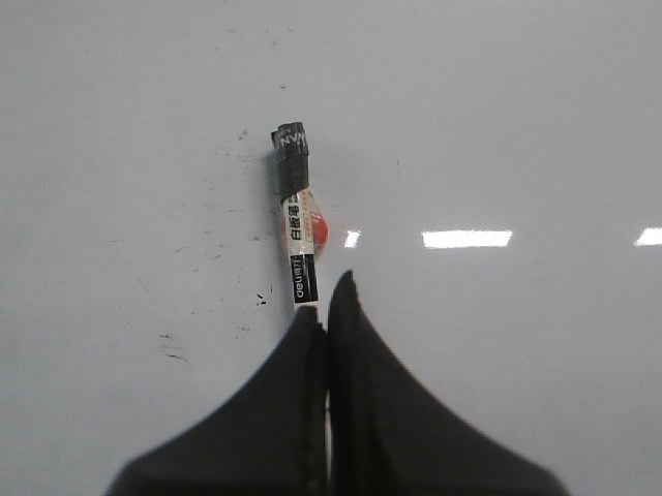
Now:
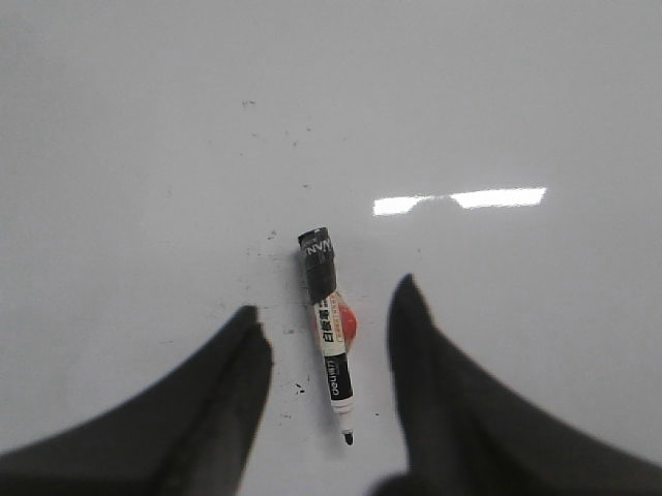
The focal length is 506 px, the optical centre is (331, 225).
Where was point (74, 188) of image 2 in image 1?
[33, 68]
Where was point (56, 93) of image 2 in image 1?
out of view
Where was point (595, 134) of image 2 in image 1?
[579, 58]
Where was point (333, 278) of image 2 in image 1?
[306, 174]
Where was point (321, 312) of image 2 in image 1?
[290, 208]
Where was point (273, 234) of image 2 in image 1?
[245, 133]
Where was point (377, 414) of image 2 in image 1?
hidden
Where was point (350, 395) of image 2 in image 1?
[315, 299]
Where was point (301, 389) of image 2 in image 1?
[262, 300]
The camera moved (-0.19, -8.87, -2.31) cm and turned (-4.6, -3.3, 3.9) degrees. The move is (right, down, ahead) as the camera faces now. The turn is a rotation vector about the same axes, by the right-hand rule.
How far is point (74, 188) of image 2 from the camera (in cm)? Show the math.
Same point in image 1: (33, 68)
Lens distortion: small
With the camera's turn undone = (33, 68) rotated by (4.6, 3.3, -3.9) degrees = (53, 48)
Disparity in y = 48 - 188 = -140 px
Pixels from centre = 48 - 225 = -177 px
Depth = (focal length × move down - pixels from centre × move ahead) / disparity = (506 × (-8.87) - (-177) × (-2.31)) / (-140) = (-4488.22 - 408.87) / (-140) = -4897.09 / (-140) = 35.0 cm
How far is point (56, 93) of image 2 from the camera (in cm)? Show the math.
Same point in image 1: out of view, so can't triangulate
Depth ≈ 35.2 cm
